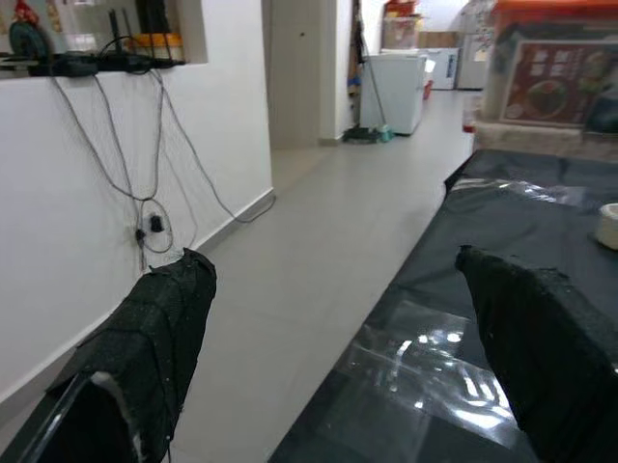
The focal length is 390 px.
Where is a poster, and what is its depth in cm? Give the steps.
Position in the image: (556, 81)
Endpoints: (557, 125), (562, 41)
Apparent size = sqrt((562 - 557)^2 + (125 - 41)^2) = 84 px
Real size: about 18.8 cm
Distance from the camera = focal length * real size / apparent size = 390 * 18.8 / 84 = 87.3 cm
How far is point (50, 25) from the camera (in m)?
1.057
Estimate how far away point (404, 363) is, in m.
0.273
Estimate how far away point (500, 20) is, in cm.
92.2
